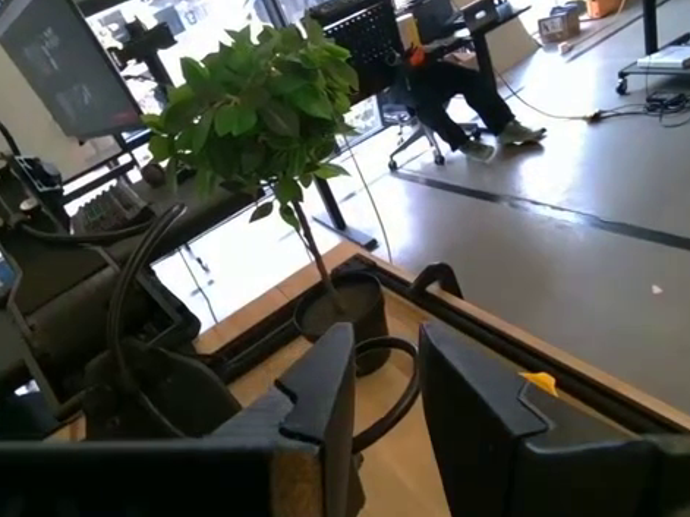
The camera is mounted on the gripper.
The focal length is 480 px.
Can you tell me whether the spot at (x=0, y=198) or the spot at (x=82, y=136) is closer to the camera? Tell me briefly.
The spot at (x=0, y=198) is the nearer one.
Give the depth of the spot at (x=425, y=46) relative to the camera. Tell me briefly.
Roughly 271 cm from the viewpoint.
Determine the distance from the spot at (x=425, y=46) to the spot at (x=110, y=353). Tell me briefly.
I'd say 286 cm.
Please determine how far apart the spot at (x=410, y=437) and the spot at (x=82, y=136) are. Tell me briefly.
Best guess: 115 cm.
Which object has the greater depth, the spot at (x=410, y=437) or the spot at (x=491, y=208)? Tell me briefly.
Farther: the spot at (x=491, y=208)
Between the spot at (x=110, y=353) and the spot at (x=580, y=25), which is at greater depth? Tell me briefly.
The spot at (x=580, y=25) is further away.
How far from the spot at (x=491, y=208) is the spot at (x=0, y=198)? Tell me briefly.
That's roughly 256 cm.
